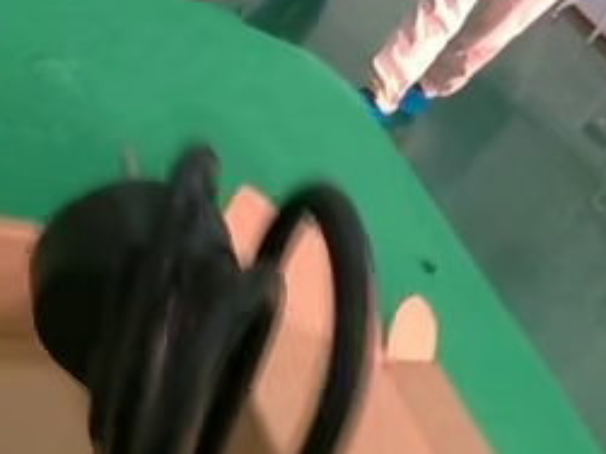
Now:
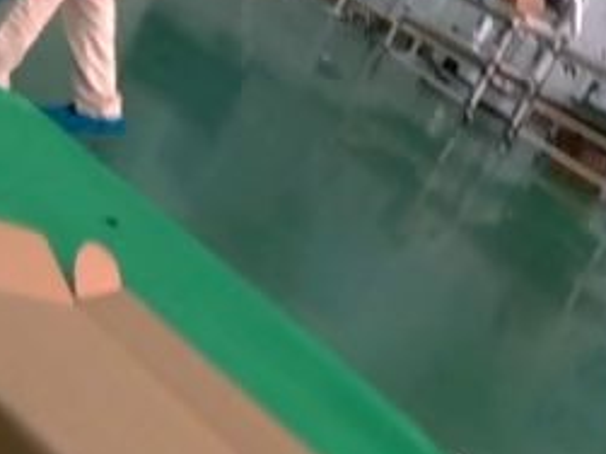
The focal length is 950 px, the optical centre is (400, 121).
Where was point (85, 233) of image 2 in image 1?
[405, 278]
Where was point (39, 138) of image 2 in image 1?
[367, 142]
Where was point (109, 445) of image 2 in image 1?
out of view
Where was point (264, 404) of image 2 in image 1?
out of view
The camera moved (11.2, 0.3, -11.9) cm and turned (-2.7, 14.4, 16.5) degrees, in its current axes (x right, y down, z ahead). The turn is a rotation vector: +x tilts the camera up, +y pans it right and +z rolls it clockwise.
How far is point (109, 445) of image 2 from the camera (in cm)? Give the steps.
Same point in image 1: out of view, so can't triangulate
Estimated depth ≈ 45.2 cm
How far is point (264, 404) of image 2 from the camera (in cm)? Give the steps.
Same point in image 1: out of view, so can't triangulate
Estimated depth ≈ 62.0 cm
